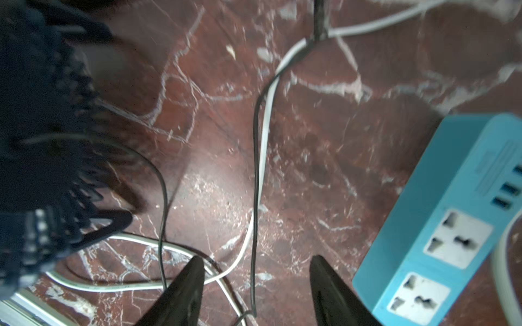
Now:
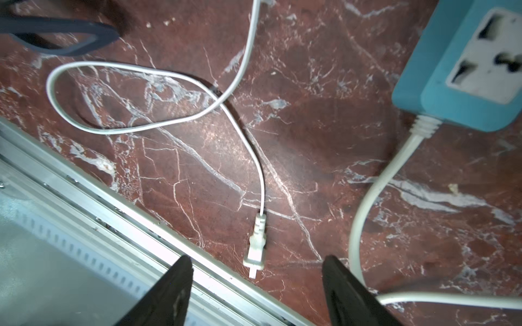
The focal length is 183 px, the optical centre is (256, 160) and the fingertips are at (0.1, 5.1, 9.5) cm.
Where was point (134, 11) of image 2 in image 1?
[146, 194]
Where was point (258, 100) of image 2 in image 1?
[248, 271]
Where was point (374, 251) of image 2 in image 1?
out of view
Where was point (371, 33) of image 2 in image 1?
[337, 240]
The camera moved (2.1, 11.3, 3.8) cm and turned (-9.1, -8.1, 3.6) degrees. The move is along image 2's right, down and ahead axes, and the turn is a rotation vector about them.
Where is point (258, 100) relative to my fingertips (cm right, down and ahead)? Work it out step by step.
Match in image 1: (248, 271)
Lens distortion: small, but non-square pixels can throw off triangulation
Depth by eye ≈ 14.6 cm
Right of the camera ≈ 0.1 cm
Down from the camera ≈ -4.5 cm
From the fingertips = (right, down, depth) - fingertips = (0.1, -4.5, 14.6) - (0.1, 5.1, 9.5) = (0.0, -9.6, 5.1) cm
Would the fingertips close on that exact spot? no
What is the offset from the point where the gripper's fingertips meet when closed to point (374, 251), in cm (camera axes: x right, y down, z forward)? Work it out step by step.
Match in image 1: out of view, so can't triangulate
Depth by eye ≈ 17.3 cm
Right of the camera ≈ 11.2 cm
Down from the camera ≈ 8.1 cm
From the fingertips = (right, down, depth) - fingertips = (11.2, 8.1, 17.3) - (0.1, 5.1, 9.5) = (11.1, 3.0, 7.8) cm
Would the fingertips close on that exact spot? no
